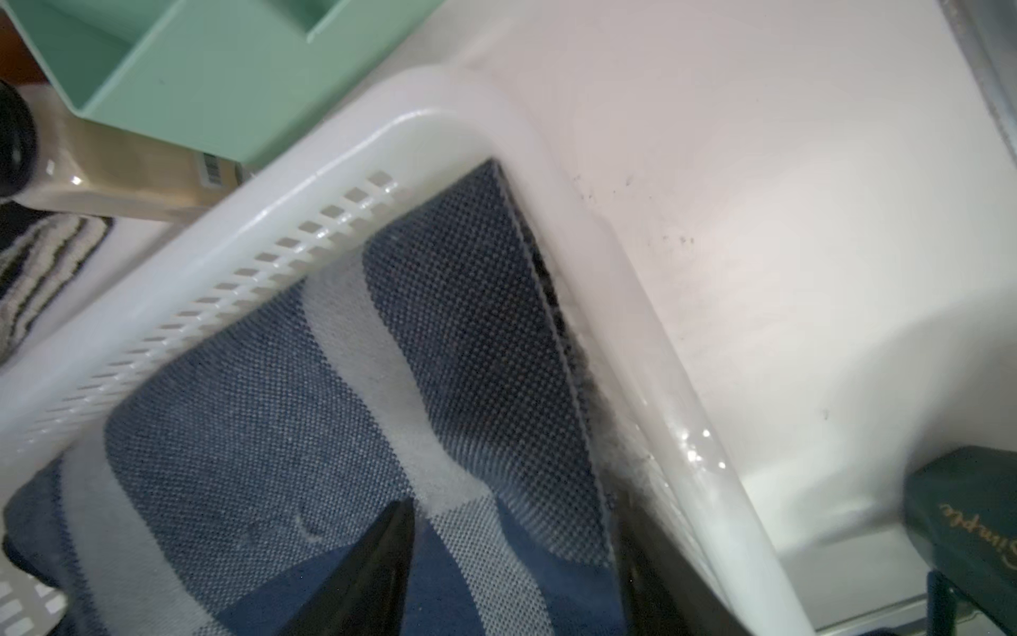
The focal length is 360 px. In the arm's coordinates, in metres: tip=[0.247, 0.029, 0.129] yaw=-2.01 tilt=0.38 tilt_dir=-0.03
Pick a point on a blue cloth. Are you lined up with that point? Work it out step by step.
Blue cloth: at (393, 382)
Spot straight below the gripper: (542, 382)
Gap right in the picture ≈ -0.047 m
Gap up in the picture ≈ 0.024 m
Picture right, in the arm's axes = (cos(yaw), sin(yaw)) = (cos(-2.01), sin(-2.01)) = (-0.425, -0.905)
Picture up, in the arm's axes = (-sin(yaw), cos(yaw)) = (0.905, -0.425)
Move = gap right · picture right + gap up · picture up = -0.047 · (-0.425, -0.905) + 0.024 · (0.905, -0.425) = (0.042, 0.032) m
New position = tip + move = (0.247, 0.029) + (0.042, 0.032) = (0.289, 0.061) m
Distance to move = √(0.042² + 0.032²) = 0.053 m
Lined up (within 0.02 m)? 0.053 ≥ 0.02, so no
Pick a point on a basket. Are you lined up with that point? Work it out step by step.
Basket: at (432, 120)
Spot straight below the gripper: (542, 382)
Gap right in the picture ≈ -0.027 m
Gap up in the picture ≈ 0.102 m
Picture right, in the arm's axes = (cos(yaw), sin(yaw)) = (cos(-2.01), sin(-2.01)) = (-0.425, -0.905)
Picture up, in the arm's axes = (-sin(yaw), cos(yaw)) = (0.905, -0.425)
Move = gap right · picture right + gap up · picture up = -0.027 · (-0.425, -0.905) + 0.102 · (0.905, -0.425) = (0.104, -0.019) m
New position = tip + move = (0.247, 0.029) + (0.104, -0.019) = (0.351, 0.010) m
Distance to move = √(0.104² + (-0.019)²) = 0.106 m
Lined up (within 0.02 m)? 0.106 ≥ 0.02, so no
